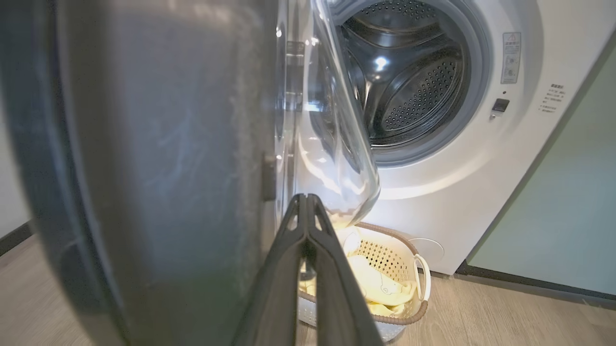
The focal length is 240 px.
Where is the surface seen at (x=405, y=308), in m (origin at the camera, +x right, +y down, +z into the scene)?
(0.194, 0.274, 0.455)

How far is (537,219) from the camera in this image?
0.474m

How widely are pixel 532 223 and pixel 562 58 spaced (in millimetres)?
336

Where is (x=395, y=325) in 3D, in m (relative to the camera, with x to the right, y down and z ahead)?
(0.157, 0.276, 0.406)

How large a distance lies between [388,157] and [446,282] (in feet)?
1.358

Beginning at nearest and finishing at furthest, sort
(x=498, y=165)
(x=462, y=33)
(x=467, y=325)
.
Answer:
(x=462, y=33)
(x=498, y=165)
(x=467, y=325)

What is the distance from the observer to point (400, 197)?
536 millimetres

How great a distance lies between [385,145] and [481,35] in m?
0.256

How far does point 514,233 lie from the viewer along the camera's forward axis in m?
0.505

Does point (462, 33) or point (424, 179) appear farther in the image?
point (424, 179)

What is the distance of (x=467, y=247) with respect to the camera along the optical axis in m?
0.560

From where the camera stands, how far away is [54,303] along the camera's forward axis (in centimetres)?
51.8

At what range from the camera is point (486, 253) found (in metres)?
0.555

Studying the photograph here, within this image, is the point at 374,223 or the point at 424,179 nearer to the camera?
the point at 424,179

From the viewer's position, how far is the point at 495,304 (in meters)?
0.593

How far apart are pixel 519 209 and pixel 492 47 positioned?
0.335 m

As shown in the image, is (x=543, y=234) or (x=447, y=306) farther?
(x=447, y=306)

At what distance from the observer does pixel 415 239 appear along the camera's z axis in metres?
0.588

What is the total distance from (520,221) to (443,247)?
6.69 inches

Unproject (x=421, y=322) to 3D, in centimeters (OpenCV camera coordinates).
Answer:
(27.0, 36.2, 54.0)

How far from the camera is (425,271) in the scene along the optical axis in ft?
1.530

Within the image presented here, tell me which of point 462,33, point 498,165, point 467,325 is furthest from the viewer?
point 467,325

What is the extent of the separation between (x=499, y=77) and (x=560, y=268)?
508 mm
